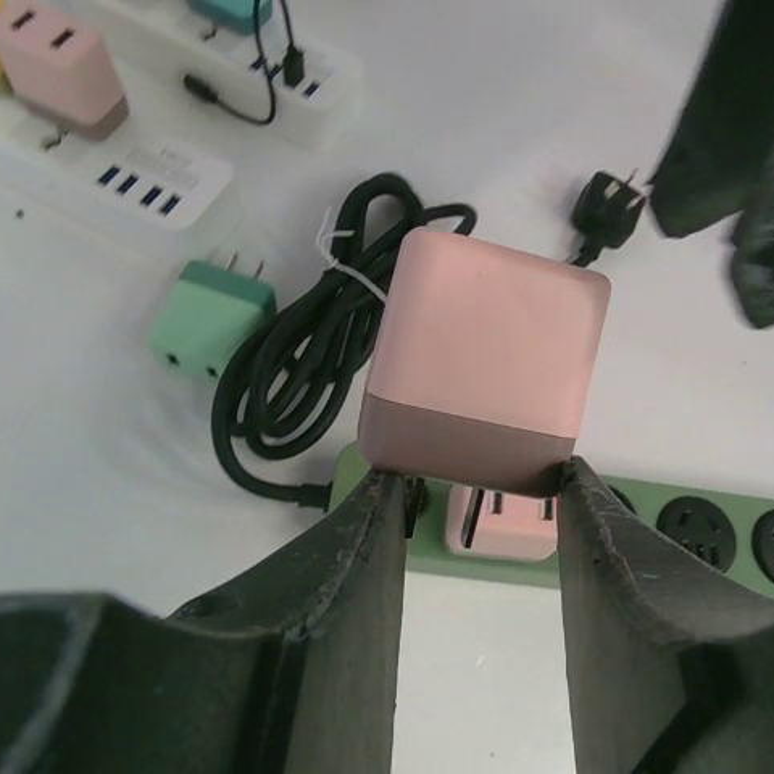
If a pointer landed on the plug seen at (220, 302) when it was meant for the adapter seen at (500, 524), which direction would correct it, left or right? right
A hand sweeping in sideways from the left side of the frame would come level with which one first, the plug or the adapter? the plug
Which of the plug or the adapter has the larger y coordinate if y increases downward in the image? the adapter
